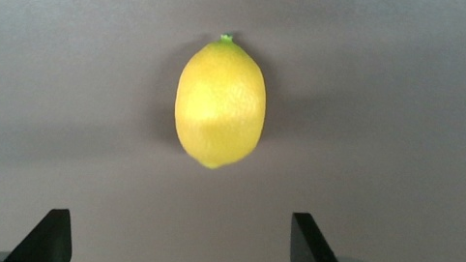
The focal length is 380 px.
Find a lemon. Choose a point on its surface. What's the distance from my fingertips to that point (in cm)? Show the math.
Where the fingertips would meet: at (181, 230), depth ≈ 16.4 cm
Lemon: at (220, 102), depth ≈ 24.0 cm
Ahead = object depth - fingertip depth = 24.0 - 16.4 = 7.6 cm
Right of the fingertips ≈ 2.0 cm
Down from the fingertips ≈ -5.3 cm
Distance = sqrt(ahead^2 + right^2 + down^2) = sqrt(7.6^2 + 2.0^2 + (-5.3)^2) = 9.5 cm
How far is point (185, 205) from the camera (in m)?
0.318
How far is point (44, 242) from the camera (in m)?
0.129
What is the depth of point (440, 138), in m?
0.308
